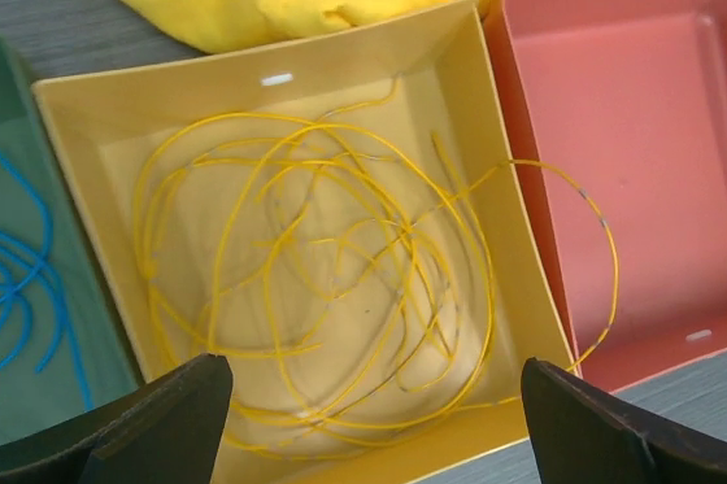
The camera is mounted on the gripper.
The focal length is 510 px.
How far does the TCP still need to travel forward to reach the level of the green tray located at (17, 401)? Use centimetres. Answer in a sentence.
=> The forward offset of the green tray located at (17, 401) from the gripper's fingertips along the gripper's axis is 3.8 cm.
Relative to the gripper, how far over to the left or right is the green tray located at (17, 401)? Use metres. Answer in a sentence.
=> To line the gripper up with the green tray located at (17, 401), it needs to move 0.171 m left.
